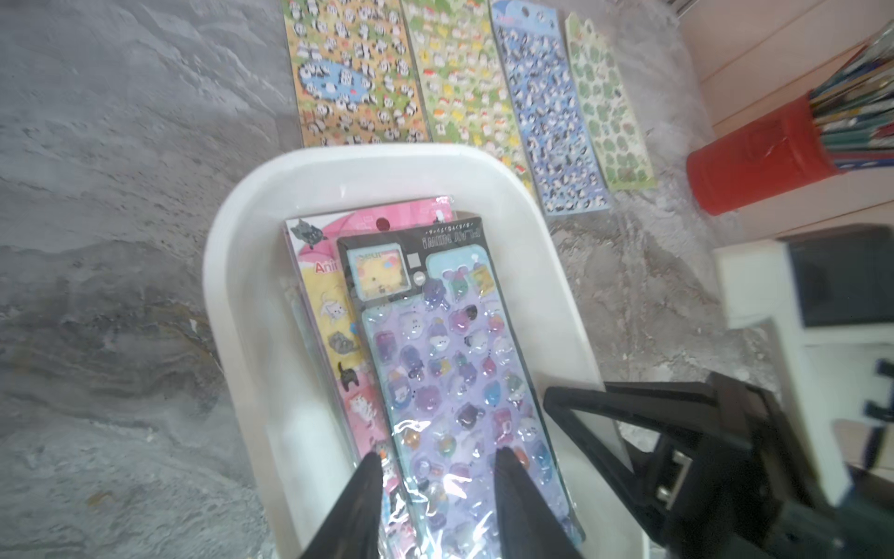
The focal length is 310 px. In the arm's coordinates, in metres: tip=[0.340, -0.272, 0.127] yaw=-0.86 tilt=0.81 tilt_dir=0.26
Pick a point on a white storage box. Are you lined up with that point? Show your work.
White storage box: at (321, 179)
Going straight down, the gripper lands at: (386, 427)
Offset right in the image ≈ -0.040 m
Offset up in the image ≈ 0.103 m
Image right, in the arm's axes = (cos(yaw), sin(yaw)) = (cos(-0.86), sin(-0.86)) = (0.652, -0.758)
Image up, in the arm's axes = (-sin(yaw), cos(yaw)) = (0.758, 0.652)
Move = offset right * image right + offset up * image up = -0.040 * (0.652, -0.758) + 0.103 * (0.758, 0.652) = (0.052, 0.097) m
Target = tip + move = (0.340, -0.272) + (0.052, 0.097) = (0.392, -0.175) m
Length of the move = sqrt(0.052^2 + 0.097^2) = 0.110 m
Lined up (within 0.02 m)? 0.110 >= 0.02, so no
